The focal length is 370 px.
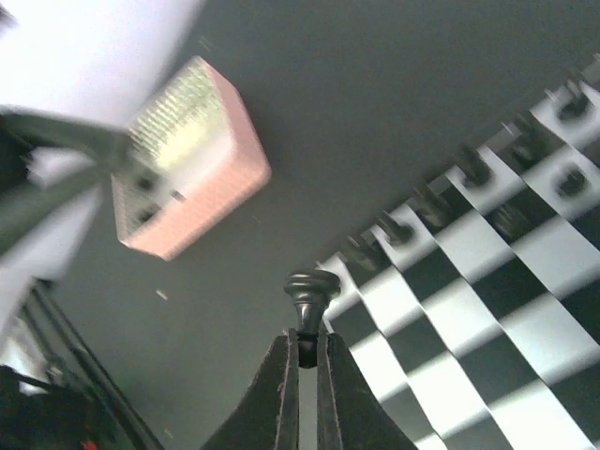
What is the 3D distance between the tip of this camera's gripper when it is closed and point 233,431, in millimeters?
45

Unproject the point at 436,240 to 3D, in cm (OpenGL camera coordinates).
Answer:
(9.2, -0.9, -23.9)

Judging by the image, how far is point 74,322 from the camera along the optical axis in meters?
0.486

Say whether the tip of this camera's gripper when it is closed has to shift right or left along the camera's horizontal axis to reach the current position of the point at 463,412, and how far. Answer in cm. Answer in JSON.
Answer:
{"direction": "right", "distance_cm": 9.0}

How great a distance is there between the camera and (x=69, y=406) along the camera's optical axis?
365 mm

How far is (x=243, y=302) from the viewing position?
334 mm

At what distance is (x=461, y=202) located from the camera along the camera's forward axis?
238 millimetres

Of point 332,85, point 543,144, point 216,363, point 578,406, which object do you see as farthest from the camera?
point 332,85

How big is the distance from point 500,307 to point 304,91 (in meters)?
0.278

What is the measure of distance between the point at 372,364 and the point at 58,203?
0.647 feet

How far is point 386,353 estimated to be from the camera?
0.768 feet

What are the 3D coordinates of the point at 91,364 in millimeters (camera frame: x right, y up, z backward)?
(-241, -163, -428)

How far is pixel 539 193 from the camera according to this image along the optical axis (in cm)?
21.4

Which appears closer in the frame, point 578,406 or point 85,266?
point 578,406

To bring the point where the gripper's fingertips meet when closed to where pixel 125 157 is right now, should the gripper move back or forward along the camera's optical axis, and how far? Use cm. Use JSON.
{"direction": "forward", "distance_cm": 4.6}

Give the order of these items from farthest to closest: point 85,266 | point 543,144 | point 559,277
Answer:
point 85,266 > point 543,144 > point 559,277

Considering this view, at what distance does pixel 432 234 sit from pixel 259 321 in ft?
0.532

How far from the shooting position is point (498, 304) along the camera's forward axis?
208 mm

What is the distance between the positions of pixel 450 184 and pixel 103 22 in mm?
593

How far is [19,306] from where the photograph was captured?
0.585 metres

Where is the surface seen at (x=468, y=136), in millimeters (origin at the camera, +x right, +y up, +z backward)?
(126, 66, -267)

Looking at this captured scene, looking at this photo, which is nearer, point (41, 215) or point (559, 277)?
point (41, 215)

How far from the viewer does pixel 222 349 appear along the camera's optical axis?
329 millimetres

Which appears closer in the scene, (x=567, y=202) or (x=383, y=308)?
(x=567, y=202)

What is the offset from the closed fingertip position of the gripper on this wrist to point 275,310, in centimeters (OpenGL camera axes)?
(-2.1, -3.8, -21.6)

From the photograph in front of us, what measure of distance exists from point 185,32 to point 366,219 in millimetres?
486

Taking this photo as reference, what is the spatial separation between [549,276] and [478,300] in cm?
3.9
